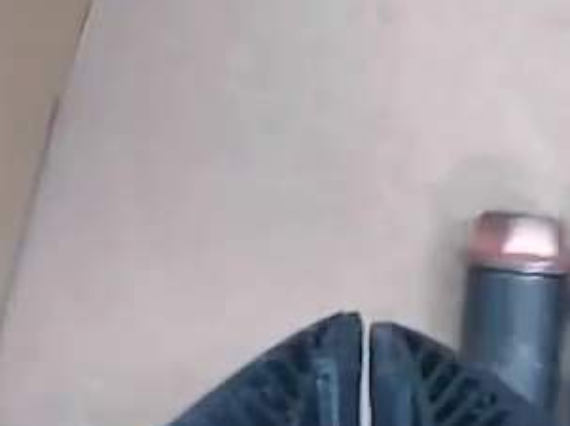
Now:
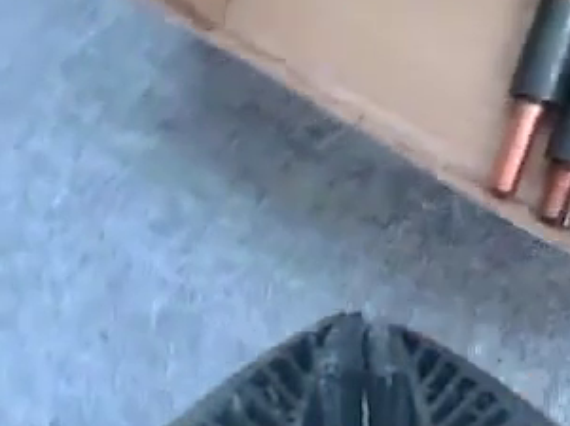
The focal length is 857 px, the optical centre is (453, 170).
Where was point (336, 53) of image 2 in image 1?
hidden
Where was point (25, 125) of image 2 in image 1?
out of view
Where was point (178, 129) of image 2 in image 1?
out of view
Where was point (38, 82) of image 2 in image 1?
out of view
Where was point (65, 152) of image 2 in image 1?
out of view
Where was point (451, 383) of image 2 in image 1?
on the gripper
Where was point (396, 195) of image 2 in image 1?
out of view
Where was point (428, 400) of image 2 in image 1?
on the gripper
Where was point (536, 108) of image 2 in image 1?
out of view
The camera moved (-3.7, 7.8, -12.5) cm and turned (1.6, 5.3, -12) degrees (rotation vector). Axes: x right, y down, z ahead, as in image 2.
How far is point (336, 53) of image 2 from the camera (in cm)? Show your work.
In image 1: hidden, so can't triangulate
Depth by eye ≈ 29.0 cm
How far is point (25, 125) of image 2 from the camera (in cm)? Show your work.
In image 1: out of view, so can't triangulate
Depth by eye ≈ 29.6 cm
